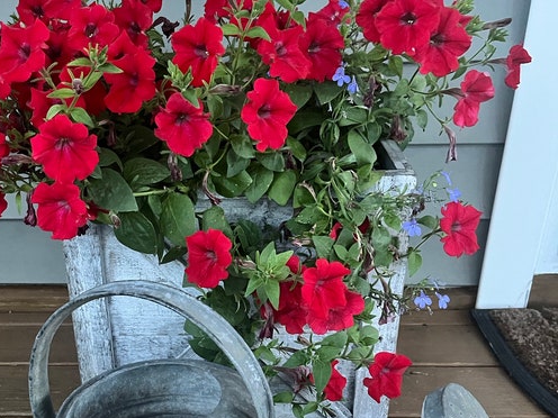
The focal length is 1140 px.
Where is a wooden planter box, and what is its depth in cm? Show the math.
Location: (169, 338)
Endpoints: (71, 284), (392, 348)
Span in pixels = sqrt((392 - 71)**2 + (348 - 284)**2) = 327 px
Actual span ~ 39.0 cm
Distance from the camera = focal length * actual span / span in pixels = 1140 * 39.0 / 327 = 136.0 cm
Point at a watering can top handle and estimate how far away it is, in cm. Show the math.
Location: (163, 299)
Endpoints: (30, 360), (246, 346)
Span in pixels = sqrt((246 - 30)**2 + (360 - 346)**2) = 216 px
Actual span ~ 19.6 cm
Distance from the camera = focal length * actual span / span in pixels = 1140 * 19.6 / 216 = 103.4 cm
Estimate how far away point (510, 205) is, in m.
1.72
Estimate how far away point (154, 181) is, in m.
1.18
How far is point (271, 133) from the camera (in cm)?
110.3
